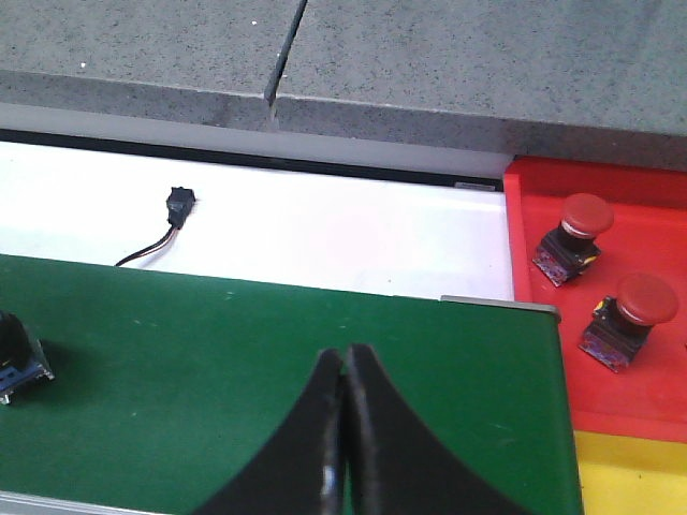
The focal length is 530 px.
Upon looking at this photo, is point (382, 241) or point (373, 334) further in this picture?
point (382, 241)

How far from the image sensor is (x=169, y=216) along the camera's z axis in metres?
0.478

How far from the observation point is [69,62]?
18.41 inches

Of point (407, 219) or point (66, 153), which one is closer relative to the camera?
point (407, 219)

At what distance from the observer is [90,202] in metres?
0.496

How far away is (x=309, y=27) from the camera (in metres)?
0.510

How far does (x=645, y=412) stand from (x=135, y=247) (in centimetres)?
42.2

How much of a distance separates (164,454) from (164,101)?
29.9 centimetres

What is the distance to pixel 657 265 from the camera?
45.6cm

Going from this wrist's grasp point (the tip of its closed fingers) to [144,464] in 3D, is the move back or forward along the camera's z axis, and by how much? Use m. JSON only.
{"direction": "forward", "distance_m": 0.174}

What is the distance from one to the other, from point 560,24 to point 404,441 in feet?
1.796

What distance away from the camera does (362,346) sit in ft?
0.374

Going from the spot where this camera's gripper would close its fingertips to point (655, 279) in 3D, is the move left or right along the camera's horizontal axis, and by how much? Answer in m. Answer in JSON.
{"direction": "right", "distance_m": 0.207}

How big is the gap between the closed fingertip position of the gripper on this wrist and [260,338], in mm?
227

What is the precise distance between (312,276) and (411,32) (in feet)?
0.833

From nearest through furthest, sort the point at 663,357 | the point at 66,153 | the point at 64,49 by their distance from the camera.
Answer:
the point at 663,357, the point at 64,49, the point at 66,153

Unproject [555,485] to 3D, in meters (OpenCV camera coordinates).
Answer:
(0.116, 0.129, 0.287)

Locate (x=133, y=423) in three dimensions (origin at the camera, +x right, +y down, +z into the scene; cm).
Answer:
(-11.7, 10.1, 30.3)

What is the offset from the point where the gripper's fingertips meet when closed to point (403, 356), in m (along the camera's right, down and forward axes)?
(0.036, 0.038, 0.214)

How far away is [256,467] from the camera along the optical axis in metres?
0.071

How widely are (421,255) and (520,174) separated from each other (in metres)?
0.120

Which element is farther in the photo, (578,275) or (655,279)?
(578,275)

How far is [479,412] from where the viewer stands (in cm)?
31.0

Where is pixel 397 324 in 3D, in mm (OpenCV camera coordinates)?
(37, 52, 343)

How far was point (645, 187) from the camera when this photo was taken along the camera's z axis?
1.561 feet

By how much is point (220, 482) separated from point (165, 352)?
8.7 centimetres

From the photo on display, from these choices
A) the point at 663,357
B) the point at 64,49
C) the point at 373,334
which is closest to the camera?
the point at 373,334
